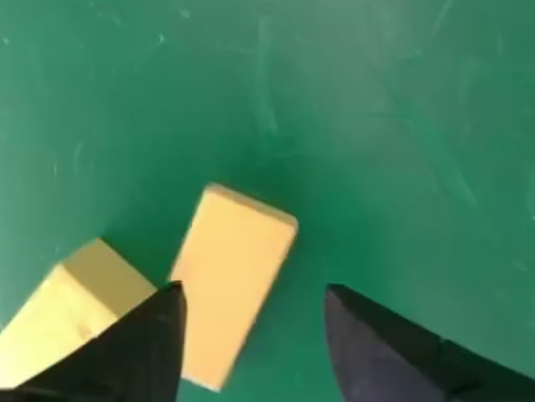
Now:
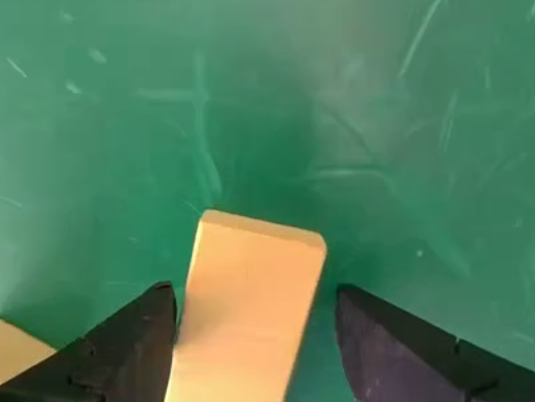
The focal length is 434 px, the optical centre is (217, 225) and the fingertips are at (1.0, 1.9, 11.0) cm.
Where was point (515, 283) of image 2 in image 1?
[514, 218]
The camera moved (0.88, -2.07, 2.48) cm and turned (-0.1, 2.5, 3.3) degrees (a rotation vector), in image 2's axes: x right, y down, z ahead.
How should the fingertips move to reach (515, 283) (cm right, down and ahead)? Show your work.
Same point in image 1: (514, 218)
Lens distortion: small
Corrected for the turn = (514, 218) rotated by (0.1, -2.5, -3.3) degrees = (486, 201)
Shift in y = 201 − 283 = -82 px
Pixels from centre = 201 − 225 = -24 px
Depth = (focal length × move down − pixels from centre × move ahead) / shift = (434 × (-2.07) − (-24) × 2.48) / (-82) = (-898.38 − (-59.52)) / (-82) = -838.86 / (-82) = 10.2 cm
Right of the camera = (x − centre x) × depth / focal length = (515 − 217) × 10.2 / 434 = 7.0 cm
Down from the camera = (y − centre y) × depth / focal length = (283 − 225) × 10.2 / 434 = 1.4 cm
From the fingertips = (right, down, depth) − fingertips = (7.0, 1.4, 10.2) − (1.0, 1.9, 11.0) = (6.0, -0.5, -0.8) cm
Would closing now pinch that exact spot? no
